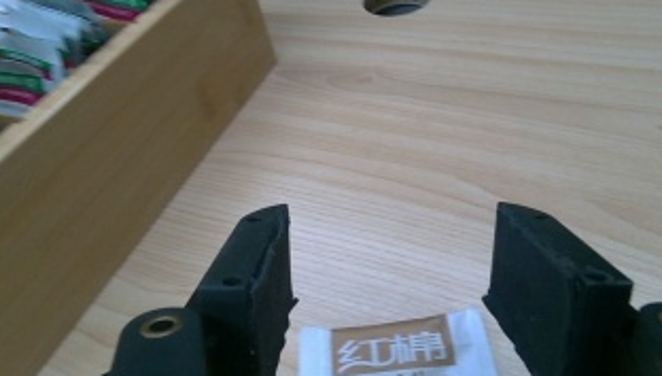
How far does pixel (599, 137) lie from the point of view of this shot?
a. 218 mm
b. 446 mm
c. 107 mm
a.
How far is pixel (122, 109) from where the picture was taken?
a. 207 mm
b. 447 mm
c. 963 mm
a.
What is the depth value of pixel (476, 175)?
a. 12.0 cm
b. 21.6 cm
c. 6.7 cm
b.
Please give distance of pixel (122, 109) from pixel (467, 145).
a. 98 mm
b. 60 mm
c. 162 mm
c.
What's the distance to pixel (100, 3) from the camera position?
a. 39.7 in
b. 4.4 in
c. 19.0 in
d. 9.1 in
d.
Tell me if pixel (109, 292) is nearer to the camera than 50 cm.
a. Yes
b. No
a.
